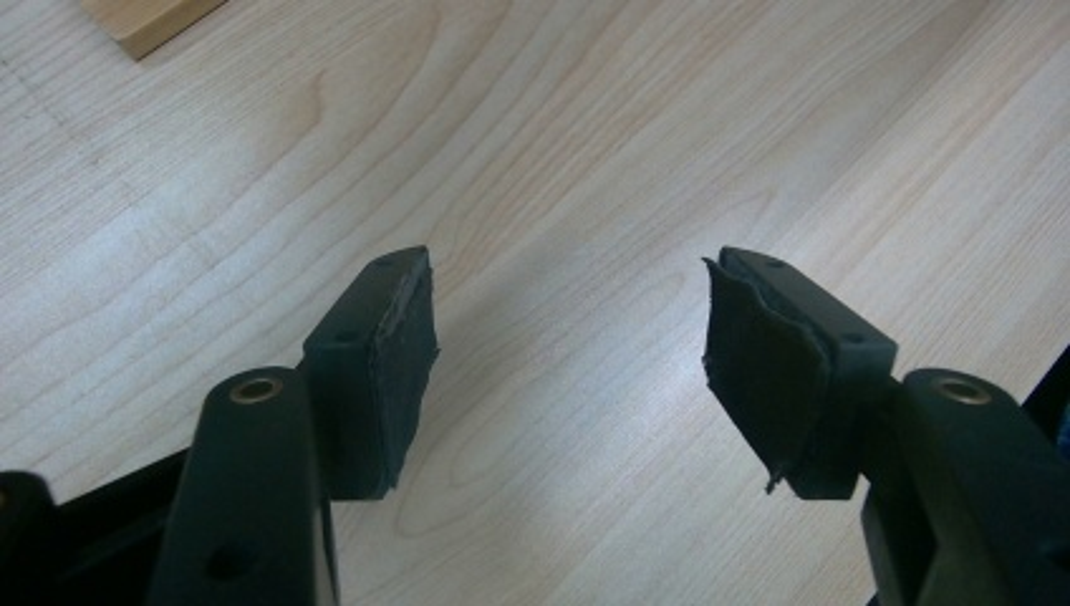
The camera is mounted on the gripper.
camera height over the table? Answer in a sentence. The camera is at 17.9 cm.
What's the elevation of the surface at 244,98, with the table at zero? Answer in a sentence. Its height is 0.0 cm.
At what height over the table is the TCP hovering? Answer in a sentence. I'd estimate 7.5 cm.
